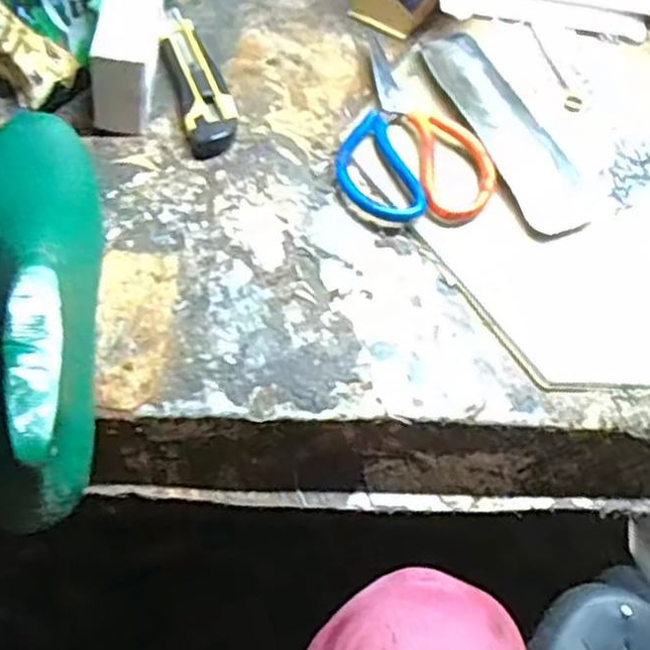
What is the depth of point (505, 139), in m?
0.58
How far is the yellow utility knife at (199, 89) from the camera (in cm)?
60.5
